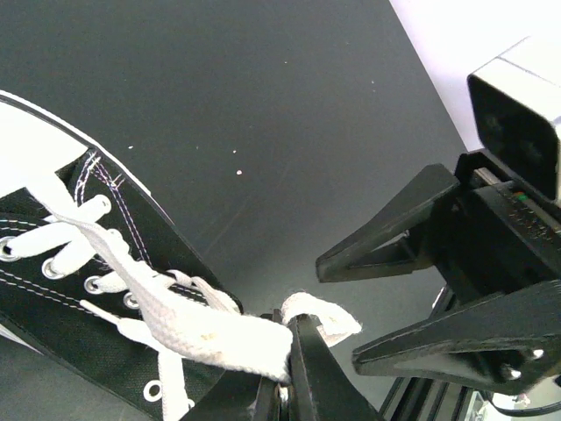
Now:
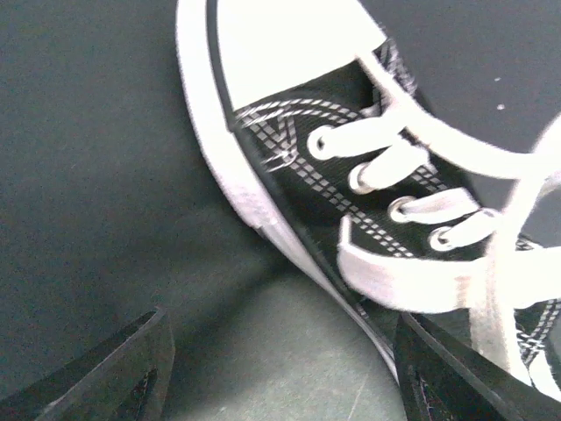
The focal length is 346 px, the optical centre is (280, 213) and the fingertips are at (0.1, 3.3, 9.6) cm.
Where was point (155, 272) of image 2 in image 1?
out of view
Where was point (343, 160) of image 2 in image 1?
[30, 259]
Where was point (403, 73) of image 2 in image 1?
[103, 176]
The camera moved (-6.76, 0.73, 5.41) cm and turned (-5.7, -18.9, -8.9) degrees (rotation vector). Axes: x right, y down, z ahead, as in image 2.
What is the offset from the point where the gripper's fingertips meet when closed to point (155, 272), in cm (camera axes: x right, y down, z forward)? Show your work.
Match in image 1: out of view, so can't triangulate
Depth ~ 11.4 cm
Right of the camera = (x - centre x) * depth / focal length = (155 - 280) * 11.4 / 346 = -4.1 cm
Down from the camera = (y - centre y) * depth / focal length = (272 - 213) * 11.4 / 346 = 1.9 cm
Offset = (right, down, depth) - fingertips = (-4.1, 1.9, 11.4) - (0.1, 3.3, 9.6) = (-4.2, -1.4, 1.8) cm
Between the fingers? no
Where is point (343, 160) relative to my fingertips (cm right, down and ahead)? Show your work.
Match in image 1: (30, 259)
Lens distortion: small
With the camera's turn undone = (30, 259) rotated by (5.7, 18.9, 8.9) degrees = (174, 195)
Parallax in x = 174 - 343 = -169 px
Pixels from centre = 174 - 280 = -106 px
Depth = (focal length * move right - pixels from centre * move ahead) / parallax = (346 * (-6.76) - (-106) * 5.41) / (-169) = (-2338.96 - (-573.46)) / (-169) = -1765.5 / (-169) = 10.4 cm
Right of the camera = (x - centre x) * depth / focal length = (343 - 280) * 10.4 / 346 = 1.9 cm
Down from the camera = (y - centre y) * depth / focal length = (160 - 213) * 10.4 / 346 = -1.6 cm
Offset = (right, down, depth) - fingertips = (1.9, -1.6, 10.4) - (0.1, 3.3, 9.6) = (1.8, -4.9, 0.8) cm
Between the fingers? no
